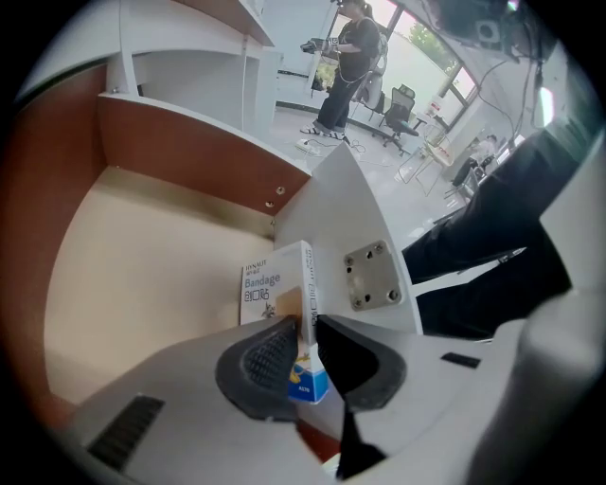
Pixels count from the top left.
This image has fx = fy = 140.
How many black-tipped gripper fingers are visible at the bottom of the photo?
Two black-tipped gripper fingers are visible.

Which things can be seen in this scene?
In view are a bandage box, a drawer, black-tipped gripper jaws, an office chair, windows and people.

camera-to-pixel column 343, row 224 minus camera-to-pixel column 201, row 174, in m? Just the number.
-0.029

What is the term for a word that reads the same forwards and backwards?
A palindrome.

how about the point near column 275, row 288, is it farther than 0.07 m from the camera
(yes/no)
yes

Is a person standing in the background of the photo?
Yes, there is.

